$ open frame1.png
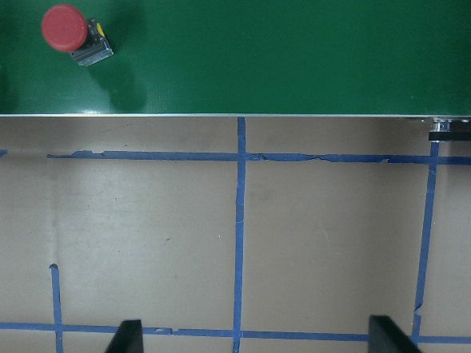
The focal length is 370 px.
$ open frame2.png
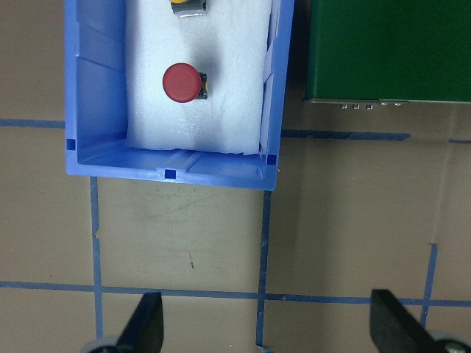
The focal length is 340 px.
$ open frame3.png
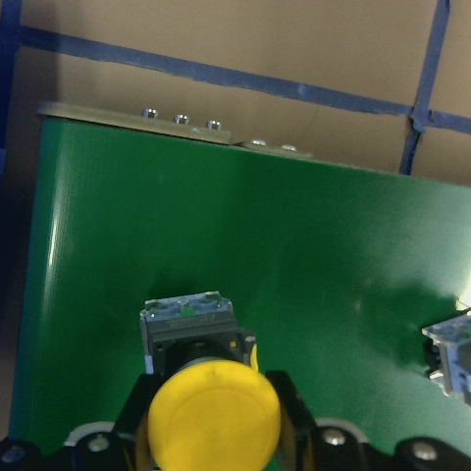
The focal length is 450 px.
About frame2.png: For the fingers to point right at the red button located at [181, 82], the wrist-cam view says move up.
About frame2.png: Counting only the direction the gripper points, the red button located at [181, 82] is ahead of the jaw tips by nineteen centimetres.
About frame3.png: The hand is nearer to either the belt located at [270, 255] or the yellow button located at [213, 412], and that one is the yellow button.
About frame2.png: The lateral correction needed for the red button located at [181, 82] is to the left.
